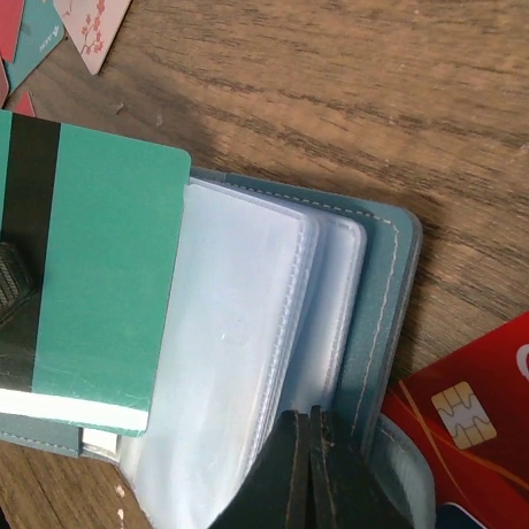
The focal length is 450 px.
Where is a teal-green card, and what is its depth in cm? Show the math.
Pixel: (87, 201)
Endpoints: (42, 416), (91, 129)
Size in pixels = √((91 - 42)² + (416 - 129)²) = 291 px
Actual size ≈ 8.3 cm
Depth = focal length · actual size / size in pixels = 450 · 8.3 / 291 = 12.8 cm
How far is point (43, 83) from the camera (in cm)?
19.6
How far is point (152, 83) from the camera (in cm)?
14.5
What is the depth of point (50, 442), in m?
0.139
